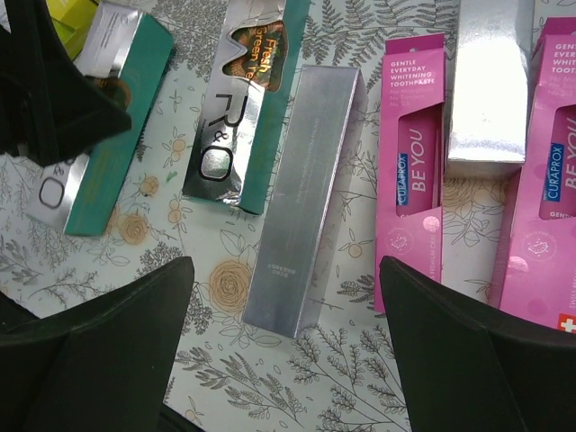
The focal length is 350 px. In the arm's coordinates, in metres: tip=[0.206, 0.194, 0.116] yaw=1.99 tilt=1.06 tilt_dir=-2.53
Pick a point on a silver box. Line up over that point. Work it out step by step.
Silver box: pixel (302, 220)
Going straight down, the gripper lands at: (327, 268)
Gap right in the picture ≈ -0.011 m
Gap up in the picture ≈ 0.028 m
Picture right, in the arm's axes = (cos(yaw), sin(yaw)) = (cos(1.99), sin(1.99)) = (-0.407, 0.913)
Picture up, in the arm's axes = (-sin(yaw), cos(yaw)) = (-0.913, -0.407)
Move = gap right × picture right + gap up × picture up = -0.011 × (-0.407, 0.913) + 0.028 × (-0.913, -0.407) = (-0.021, -0.021) m
Goal = tip + move = (0.206, 0.194) + (-0.021, -0.021) = (0.185, 0.173) m
Distance to move = √((-0.021)² + (-0.021)²) = 0.030 m
Lined up before moving (within 0.02 m)? 0.030 ≥ 0.02, so no
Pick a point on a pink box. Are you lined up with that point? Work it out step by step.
Pink box: pixel (410, 166)
Going straight down, the gripper lands at: (327, 268)
Gap right in the picture ≈ 0.053 m
Gap up in the picture ≈ 0.061 m
Picture right, in the arm's axes = (cos(yaw), sin(yaw)) = (cos(1.99), sin(1.99)) = (-0.407, 0.913)
Picture up, in the arm's axes = (-sin(yaw), cos(yaw)) = (-0.913, -0.407)
Move = gap right × picture right + gap up × picture up = 0.053 × (-0.407, 0.913) + 0.061 × (-0.913, -0.407) = (-0.077, 0.024) m
Goal = tip + move = (0.206, 0.194) + (-0.077, 0.024) = (0.129, 0.218) m
Distance to move = √((-0.077)² + 0.024²) = 0.081 m
Lined up (within 0.02 m)? 0.081 ≥ 0.02, so no
